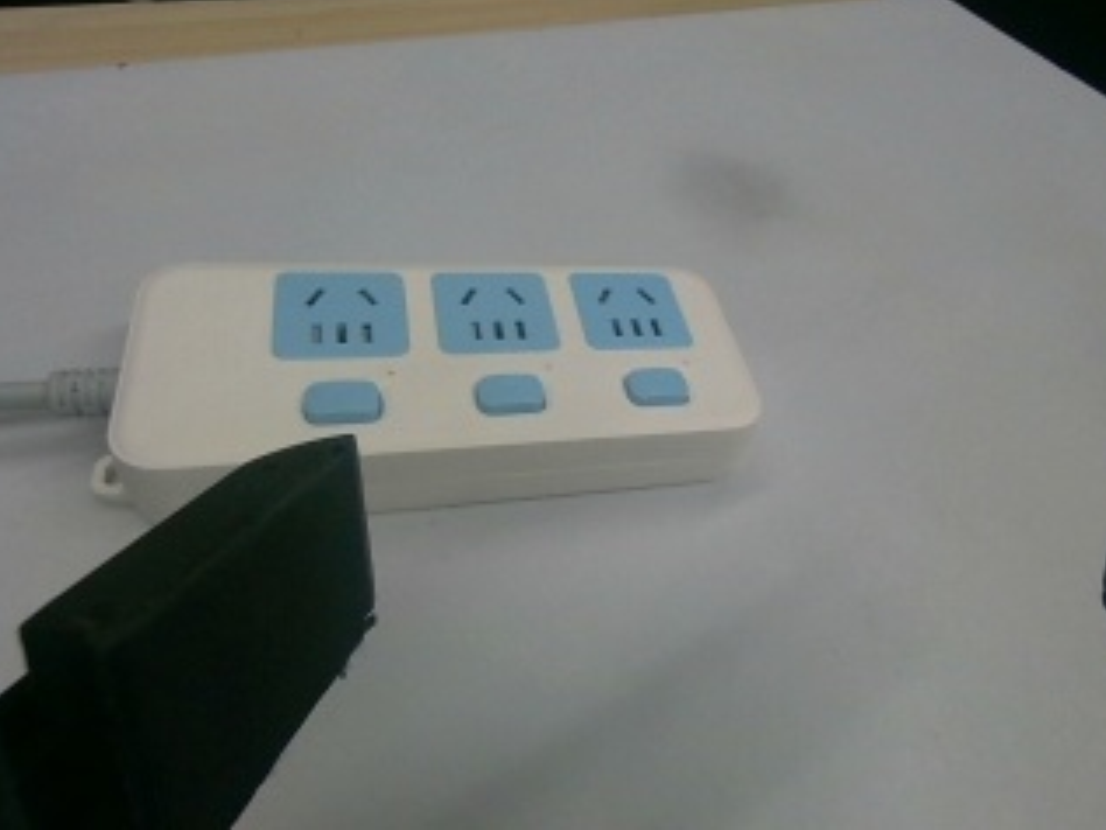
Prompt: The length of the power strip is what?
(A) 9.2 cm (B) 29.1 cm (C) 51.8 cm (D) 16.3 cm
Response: D

